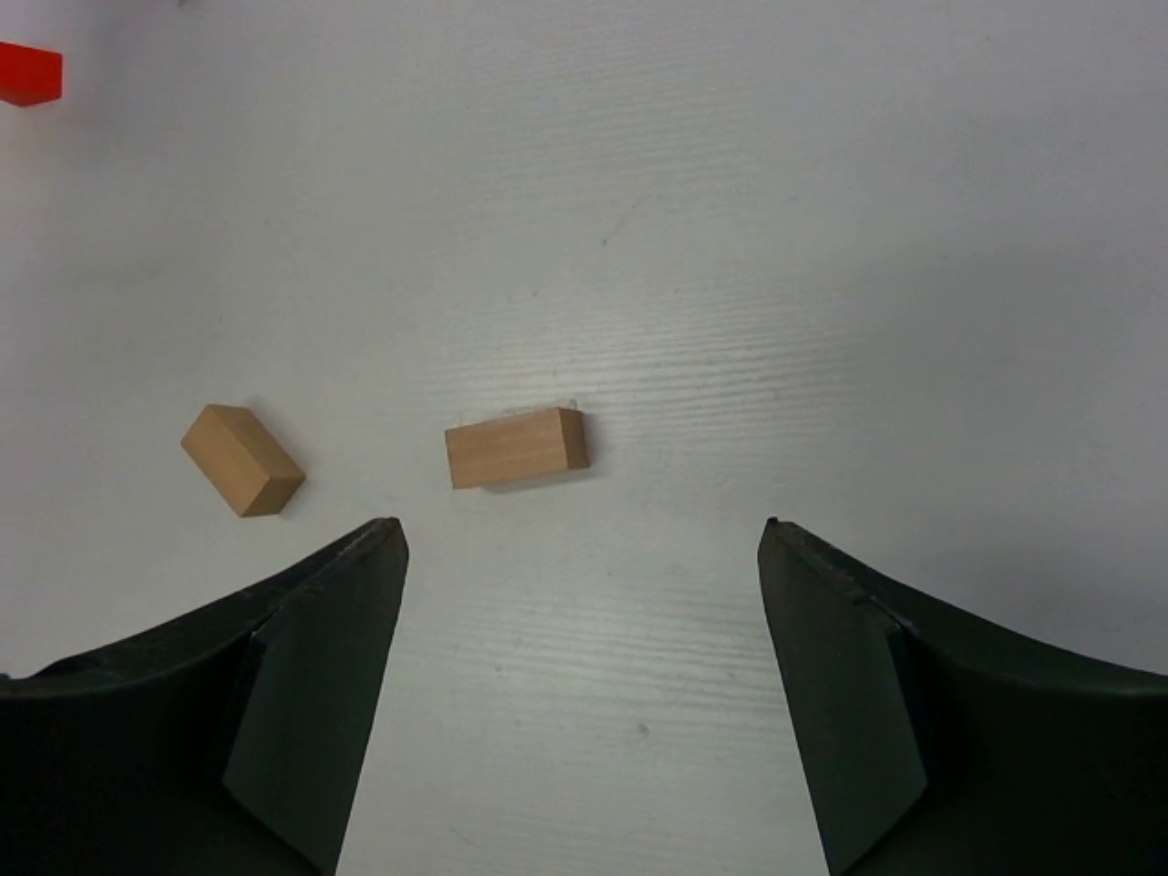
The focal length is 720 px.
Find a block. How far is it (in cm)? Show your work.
Pixel: (229, 442)
Endpoints: (201, 413), (282, 507)
Size in the image = √((282 − 201)² + (507 − 413)²) = 124 px
Physical size ≈ 5.6 cm
Depth = focal length × physical size ÷ size in the image = 720 × 5.6 ÷ 124 = 32.5 cm
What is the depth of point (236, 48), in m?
0.357
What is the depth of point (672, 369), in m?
0.281
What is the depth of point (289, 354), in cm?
34.1
